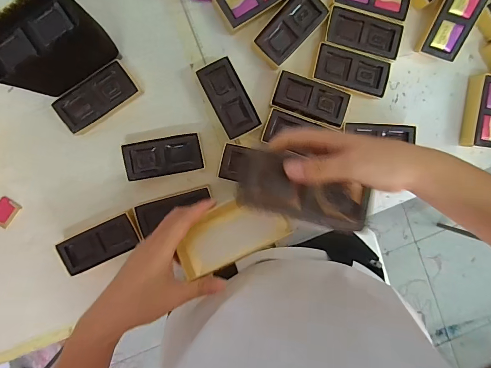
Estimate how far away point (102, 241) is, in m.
0.475
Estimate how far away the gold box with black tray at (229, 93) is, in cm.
48.8
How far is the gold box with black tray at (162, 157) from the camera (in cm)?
48.8
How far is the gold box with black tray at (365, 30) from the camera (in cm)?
49.7
